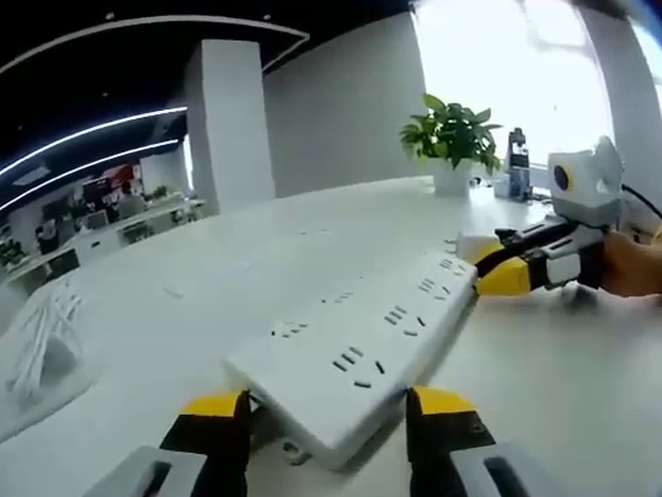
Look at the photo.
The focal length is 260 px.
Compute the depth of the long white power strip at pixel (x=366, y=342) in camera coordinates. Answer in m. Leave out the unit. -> 0.126
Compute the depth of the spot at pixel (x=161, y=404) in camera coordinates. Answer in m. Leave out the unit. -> 0.119
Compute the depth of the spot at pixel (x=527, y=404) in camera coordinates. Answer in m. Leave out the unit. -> 0.093
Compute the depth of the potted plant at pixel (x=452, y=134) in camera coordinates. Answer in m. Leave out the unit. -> 0.728
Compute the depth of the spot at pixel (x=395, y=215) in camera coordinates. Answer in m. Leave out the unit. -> 0.544
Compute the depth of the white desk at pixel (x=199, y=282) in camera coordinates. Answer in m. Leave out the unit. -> 0.312
